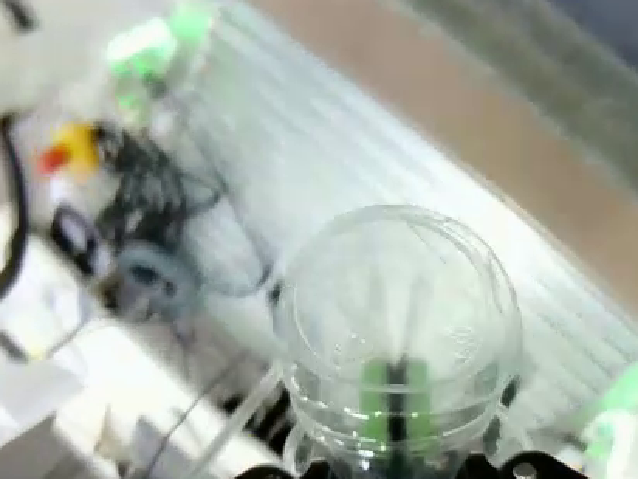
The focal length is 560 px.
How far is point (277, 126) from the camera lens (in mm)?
615

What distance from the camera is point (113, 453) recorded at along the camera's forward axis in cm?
101.2

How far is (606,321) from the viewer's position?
53.2 cm

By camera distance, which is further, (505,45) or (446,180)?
(446,180)

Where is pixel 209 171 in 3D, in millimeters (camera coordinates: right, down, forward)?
(-136, -84, 694)

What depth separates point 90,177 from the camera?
0.812 m

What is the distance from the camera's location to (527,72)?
0.303 m

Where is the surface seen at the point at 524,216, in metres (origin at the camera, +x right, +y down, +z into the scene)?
(0.141, -0.016, 0.373)

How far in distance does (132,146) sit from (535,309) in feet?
1.773

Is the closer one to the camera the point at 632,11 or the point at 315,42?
the point at 632,11

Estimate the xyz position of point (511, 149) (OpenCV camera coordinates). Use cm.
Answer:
(12.6, -6.0, 35.5)

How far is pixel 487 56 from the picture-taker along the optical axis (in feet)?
0.883

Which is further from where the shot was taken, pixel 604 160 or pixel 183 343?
pixel 183 343

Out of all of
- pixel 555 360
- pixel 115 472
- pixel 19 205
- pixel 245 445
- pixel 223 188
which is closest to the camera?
pixel 19 205

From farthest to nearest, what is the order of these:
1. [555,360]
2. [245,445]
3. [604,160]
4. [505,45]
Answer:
[245,445]
[555,360]
[505,45]
[604,160]

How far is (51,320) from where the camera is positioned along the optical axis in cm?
86.2

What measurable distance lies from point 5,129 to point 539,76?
48.3 cm

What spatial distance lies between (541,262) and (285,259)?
0.311 metres

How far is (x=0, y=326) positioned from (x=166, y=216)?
0.487 metres

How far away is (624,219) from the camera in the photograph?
334 mm

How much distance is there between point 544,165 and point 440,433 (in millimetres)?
294

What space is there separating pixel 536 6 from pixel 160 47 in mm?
455

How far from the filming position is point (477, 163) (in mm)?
372
